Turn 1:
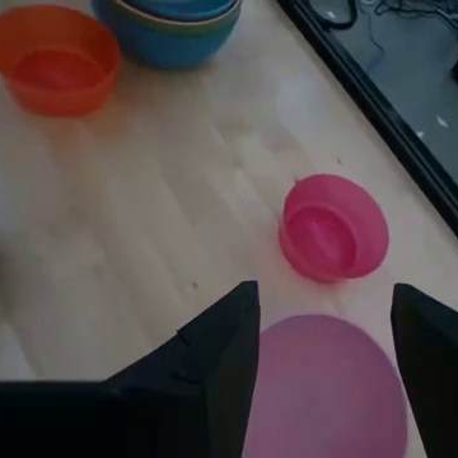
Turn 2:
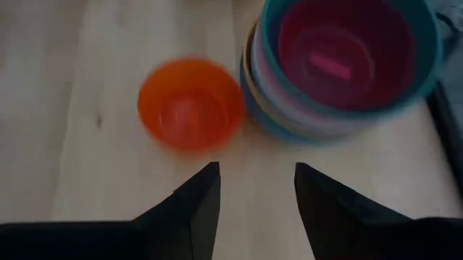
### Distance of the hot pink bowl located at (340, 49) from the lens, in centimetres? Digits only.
25

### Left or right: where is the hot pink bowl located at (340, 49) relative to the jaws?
right

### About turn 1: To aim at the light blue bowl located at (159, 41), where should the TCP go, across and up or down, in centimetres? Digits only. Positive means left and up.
14, 9

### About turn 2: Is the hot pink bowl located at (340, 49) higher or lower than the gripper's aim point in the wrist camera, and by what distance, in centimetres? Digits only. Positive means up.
5

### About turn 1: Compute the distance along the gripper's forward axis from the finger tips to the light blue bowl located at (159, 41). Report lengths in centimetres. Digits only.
38

